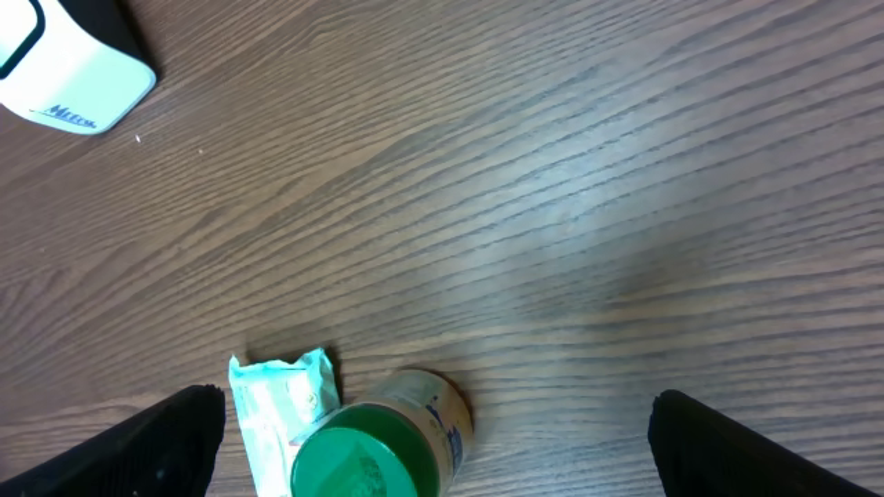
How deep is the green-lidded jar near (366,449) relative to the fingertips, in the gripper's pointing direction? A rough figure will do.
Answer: Looks like 7 centimetres.
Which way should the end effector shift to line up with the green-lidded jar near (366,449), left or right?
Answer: The answer is left.
